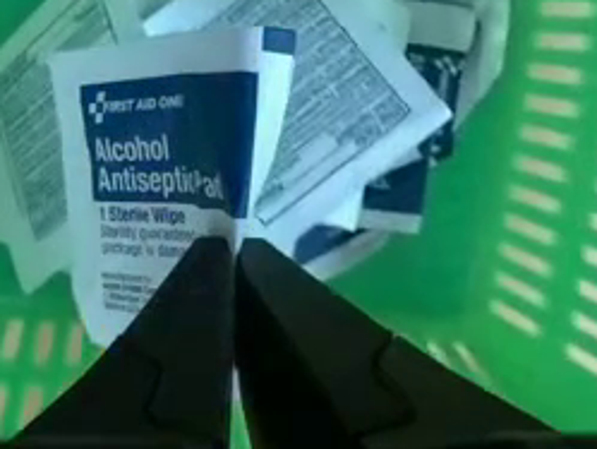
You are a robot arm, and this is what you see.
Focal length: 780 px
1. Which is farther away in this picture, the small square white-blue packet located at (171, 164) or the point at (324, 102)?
the point at (324, 102)
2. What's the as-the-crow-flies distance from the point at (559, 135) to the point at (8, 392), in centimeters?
12.7 centimeters
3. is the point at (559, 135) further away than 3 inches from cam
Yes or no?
yes
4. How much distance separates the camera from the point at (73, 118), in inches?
4.9 inches
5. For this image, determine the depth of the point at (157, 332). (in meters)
0.076 meters
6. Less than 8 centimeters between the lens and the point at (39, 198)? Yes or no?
no
